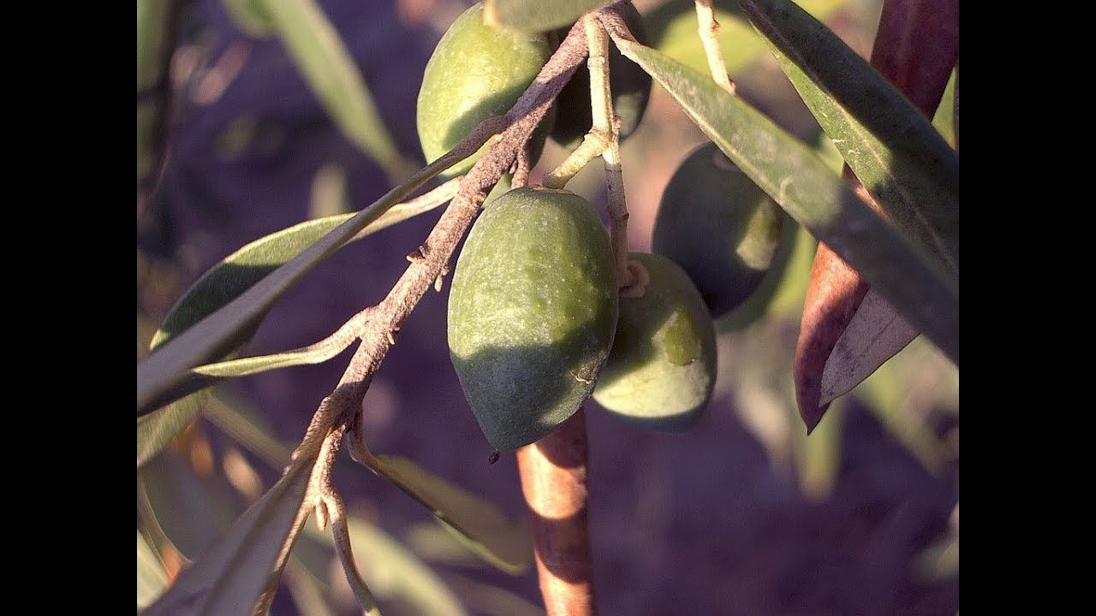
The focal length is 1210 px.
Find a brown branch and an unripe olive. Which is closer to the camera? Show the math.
Brown branch: pixel (560, 518), depth ≈ 13.0 cm
Unripe olive: pixel (532, 311), depth ≈ 10.3 cm
Comparison: 10.3 < 13.0
Closer to the camera: unripe olive
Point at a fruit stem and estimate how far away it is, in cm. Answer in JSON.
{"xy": [611, 148], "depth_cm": 11.1}
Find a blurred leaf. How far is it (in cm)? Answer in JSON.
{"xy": [814, 198], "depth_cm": 9.1}
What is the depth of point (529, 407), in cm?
10.4
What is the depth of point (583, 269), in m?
0.10
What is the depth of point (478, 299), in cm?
10.4
